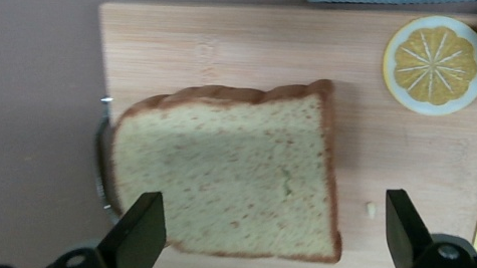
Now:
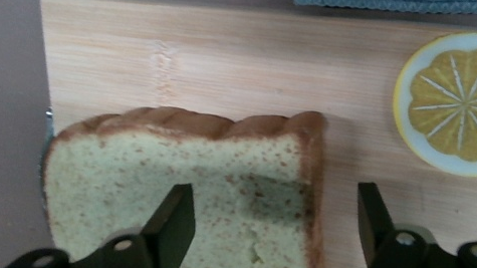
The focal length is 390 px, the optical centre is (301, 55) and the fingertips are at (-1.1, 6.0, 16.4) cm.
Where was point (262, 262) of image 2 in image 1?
[293, 194]
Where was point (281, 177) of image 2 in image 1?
[307, 127]
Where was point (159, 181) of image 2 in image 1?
[211, 140]
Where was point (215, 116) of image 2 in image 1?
[249, 89]
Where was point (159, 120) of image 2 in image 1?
[210, 94]
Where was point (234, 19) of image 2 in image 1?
[263, 14]
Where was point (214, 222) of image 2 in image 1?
[256, 167]
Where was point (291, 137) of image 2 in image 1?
[314, 96]
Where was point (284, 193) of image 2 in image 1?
[309, 139]
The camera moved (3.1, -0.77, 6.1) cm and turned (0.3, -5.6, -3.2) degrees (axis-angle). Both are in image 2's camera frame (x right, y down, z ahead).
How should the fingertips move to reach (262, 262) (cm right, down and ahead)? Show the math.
In image 1: (293, 194)
Lens distortion: small
Corrected for the turn = (293, 194) rotated by (-0.3, 5.6, 3.2) degrees = (323, 197)
Disparity in y = 197 - 262 = -65 px
Pixels from centre = 197 - 55 = 142 px
Depth = (focal length · move down - pixels from centre · move ahead) / disparity = (390 · (-0.77) - 142 · 6.1) / (-65) = (-300.3 - 866.2) / (-65) = -1166.5 / (-65) = 17.9 cm
Right of the camera = (x - centre x) · depth / focal length = (262 - 301) · 17.9 / 390 = -1.8 cm
Down from the camera = (y - centre y) · depth / focal length = (262 - 55) · 17.9 / 390 = 9.5 cm
Offset = (right, down, depth) - fingertips = (-1.8, 9.5, 17.9) - (-1.1, 6.0, 16.4) = (-0.7, 3.5, 1.5) cm
Is that point where the fingertips would close? no
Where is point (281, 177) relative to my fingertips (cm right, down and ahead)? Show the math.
In image 1: (307, 127)
Lens distortion: small
Corrected for the turn = (307, 127) rotated by (-0.3, 5.6, 3.2) degrees = (341, 131)
Disparity in x = 341 - 281 = 60 px
Pixels from centre = 341 - 301 = 40 px
Depth = (focal length · move right - pixels from centre · move ahead) / disparity = (390 · 3.1 - 40 · 6.1) / 60 = (1209 - 244) / 60 = 965 / 60 = 16.1 cm
Right of the camera = (x - centre x) · depth / focal length = (281 - 301) · 16.1 / 390 = -0.8 cm
Down from the camera = (y - centre y) · depth / focal length = (177 - 55) · 16.1 / 390 = 5.0 cm
Offset = (right, down, depth) - fingertips = (-0.8, 5.0, 16.1) - (-1.1, 6.0, 16.4) = (0.3, -1.0, -0.3) cm
Is that point where the fingertips would close? yes
